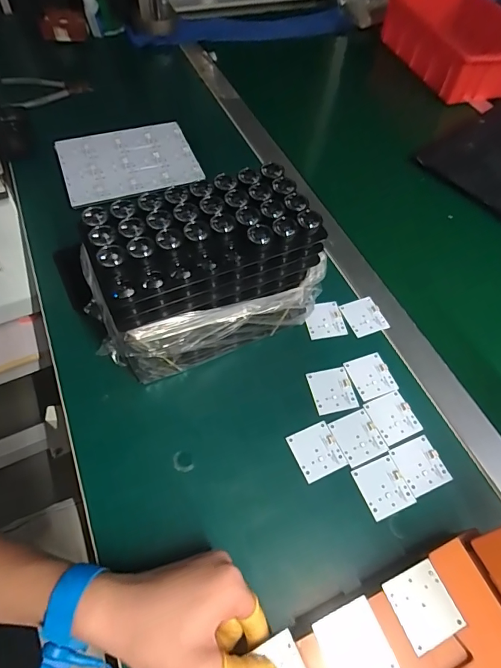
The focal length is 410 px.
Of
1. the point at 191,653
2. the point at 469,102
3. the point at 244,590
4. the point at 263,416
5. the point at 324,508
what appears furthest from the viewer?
the point at 469,102

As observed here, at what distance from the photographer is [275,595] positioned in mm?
332

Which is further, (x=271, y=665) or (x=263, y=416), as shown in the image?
(x=263, y=416)

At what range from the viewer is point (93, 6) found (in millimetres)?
790

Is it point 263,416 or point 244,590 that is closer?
point 244,590

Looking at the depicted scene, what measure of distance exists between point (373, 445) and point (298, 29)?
0.886 meters

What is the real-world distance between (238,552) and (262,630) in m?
0.066

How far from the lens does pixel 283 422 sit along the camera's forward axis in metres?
0.415

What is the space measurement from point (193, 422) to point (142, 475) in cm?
6.8

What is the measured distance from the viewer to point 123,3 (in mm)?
788

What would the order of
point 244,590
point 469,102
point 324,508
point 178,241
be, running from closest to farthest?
point 244,590 < point 178,241 < point 324,508 < point 469,102

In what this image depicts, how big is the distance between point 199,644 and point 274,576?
0.320ft

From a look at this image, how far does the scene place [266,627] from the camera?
29.0 centimetres

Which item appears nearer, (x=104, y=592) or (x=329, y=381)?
(x=104, y=592)

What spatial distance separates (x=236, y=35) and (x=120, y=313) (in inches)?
31.72

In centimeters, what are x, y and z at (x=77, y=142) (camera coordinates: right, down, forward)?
(-24.9, -27.7, 60.0)

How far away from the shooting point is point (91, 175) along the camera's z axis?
0.555 m

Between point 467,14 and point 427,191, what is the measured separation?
47.8 cm

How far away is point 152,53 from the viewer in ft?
2.648

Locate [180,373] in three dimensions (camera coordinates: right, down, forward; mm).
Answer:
(-74, 42, 443)

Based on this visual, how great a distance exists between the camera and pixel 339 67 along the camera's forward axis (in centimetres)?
107.5

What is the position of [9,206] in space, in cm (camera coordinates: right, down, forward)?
(-34.6, -18.4, 60.1)

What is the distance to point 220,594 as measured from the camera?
0.273m
